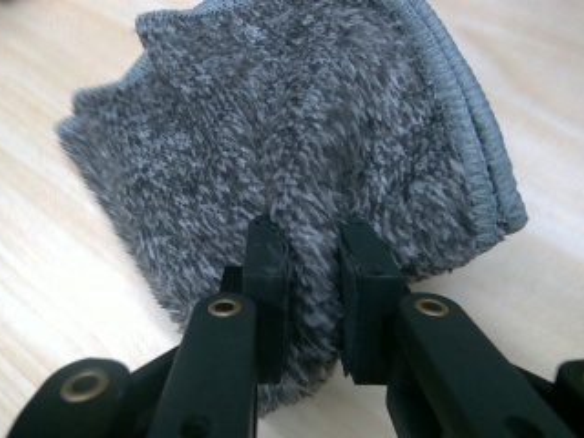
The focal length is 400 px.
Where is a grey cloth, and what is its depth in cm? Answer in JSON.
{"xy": [294, 110], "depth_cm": 10.3}
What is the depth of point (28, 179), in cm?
16.9
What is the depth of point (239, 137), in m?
0.113
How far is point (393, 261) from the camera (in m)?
0.079
